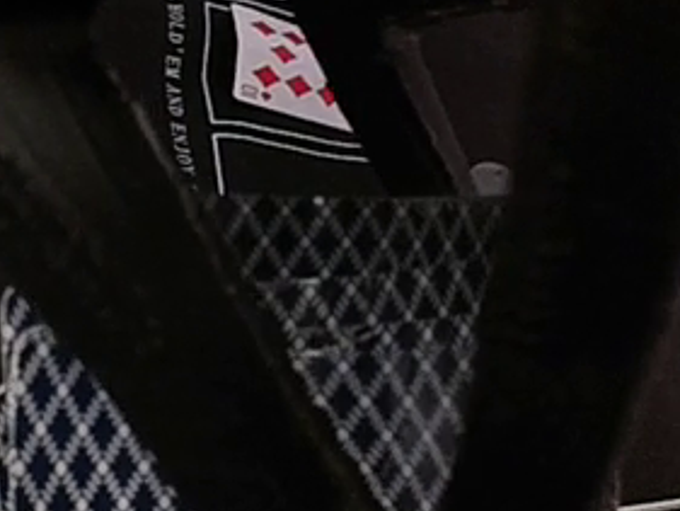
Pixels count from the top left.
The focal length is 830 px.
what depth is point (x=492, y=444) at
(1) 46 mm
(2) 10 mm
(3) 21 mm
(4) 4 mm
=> 1
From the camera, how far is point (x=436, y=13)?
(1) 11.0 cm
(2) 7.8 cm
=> 1
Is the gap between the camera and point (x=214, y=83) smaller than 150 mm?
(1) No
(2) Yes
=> 1
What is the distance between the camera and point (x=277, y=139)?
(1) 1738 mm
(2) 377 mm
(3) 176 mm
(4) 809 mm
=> 2
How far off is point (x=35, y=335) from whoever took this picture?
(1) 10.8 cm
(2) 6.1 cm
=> 2
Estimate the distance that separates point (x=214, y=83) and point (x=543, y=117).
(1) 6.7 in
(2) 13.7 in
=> 2
